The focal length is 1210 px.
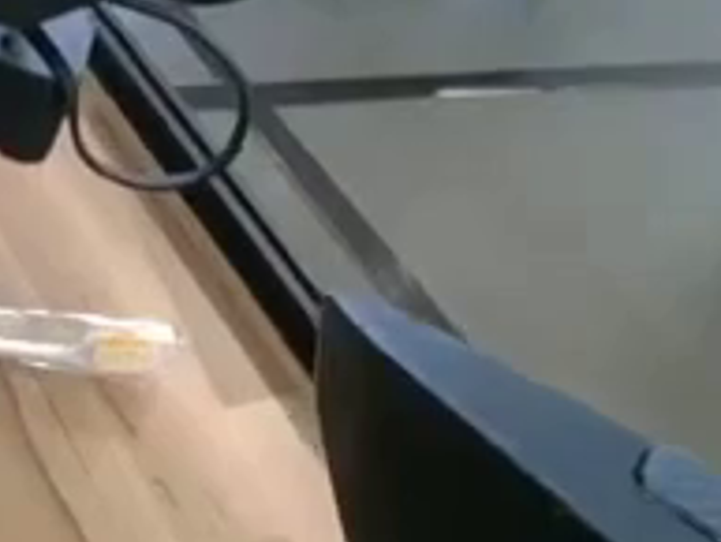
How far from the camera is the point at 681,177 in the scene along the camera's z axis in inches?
109.30

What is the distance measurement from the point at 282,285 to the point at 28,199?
112 millimetres

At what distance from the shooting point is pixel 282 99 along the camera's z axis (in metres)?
2.312

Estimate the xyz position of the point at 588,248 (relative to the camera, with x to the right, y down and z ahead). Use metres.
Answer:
(0.397, -0.048, 2.415)

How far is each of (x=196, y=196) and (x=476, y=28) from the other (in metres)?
2.430

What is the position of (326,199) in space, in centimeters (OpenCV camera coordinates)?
(-6.3, -12.3, 214.7)

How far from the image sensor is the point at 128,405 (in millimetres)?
452

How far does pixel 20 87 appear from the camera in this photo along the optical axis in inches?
13.88

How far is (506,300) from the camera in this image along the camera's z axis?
2177mm

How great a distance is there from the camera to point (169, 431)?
0.453 metres

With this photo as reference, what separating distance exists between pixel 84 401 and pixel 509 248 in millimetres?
1890

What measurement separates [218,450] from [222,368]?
40mm

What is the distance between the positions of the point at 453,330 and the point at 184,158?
1514mm

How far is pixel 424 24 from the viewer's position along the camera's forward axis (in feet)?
9.151

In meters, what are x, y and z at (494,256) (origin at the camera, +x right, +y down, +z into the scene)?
(0.218, -0.031, 2.255)

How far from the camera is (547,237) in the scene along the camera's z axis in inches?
93.54

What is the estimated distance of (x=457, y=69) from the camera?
8.876ft
